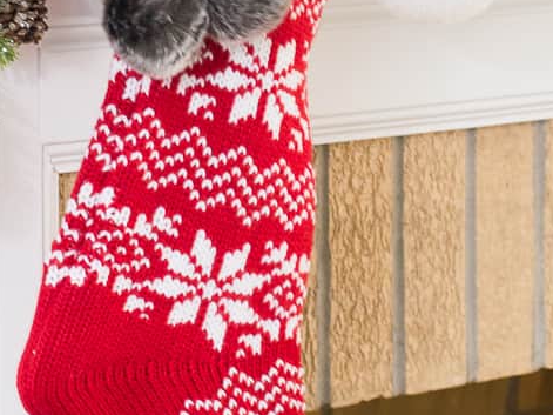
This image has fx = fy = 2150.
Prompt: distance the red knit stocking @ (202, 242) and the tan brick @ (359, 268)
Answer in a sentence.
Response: The real-world distance between the red knit stocking @ (202, 242) and the tan brick @ (359, 268) is approximately 0.3 m.

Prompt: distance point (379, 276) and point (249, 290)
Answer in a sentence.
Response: The real-world distance between point (379, 276) and point (249, 290) is approximately 0.3 m.

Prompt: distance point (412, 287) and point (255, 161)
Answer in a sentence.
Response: The real-world distance between point (412, 287) and point (255, 161) is approximately 0.3 m.

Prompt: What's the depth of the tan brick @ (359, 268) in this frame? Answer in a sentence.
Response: The distance between the camera and the tan brick @ (359, 268) comes out to 1.6 m.

